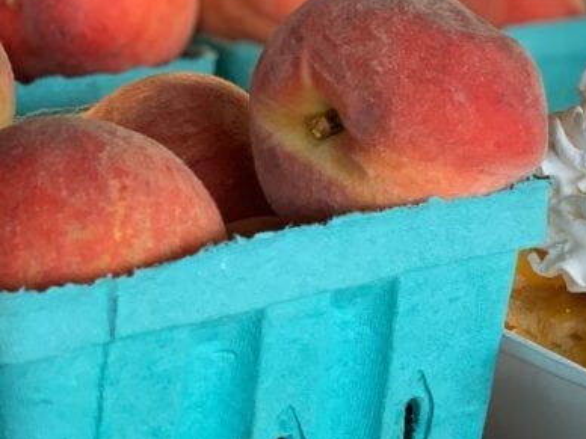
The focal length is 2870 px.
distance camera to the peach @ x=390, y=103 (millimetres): 706
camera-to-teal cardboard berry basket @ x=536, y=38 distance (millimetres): 935
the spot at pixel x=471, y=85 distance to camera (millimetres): 715
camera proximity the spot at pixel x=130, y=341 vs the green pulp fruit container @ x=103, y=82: spot at pixel x=130, y=341
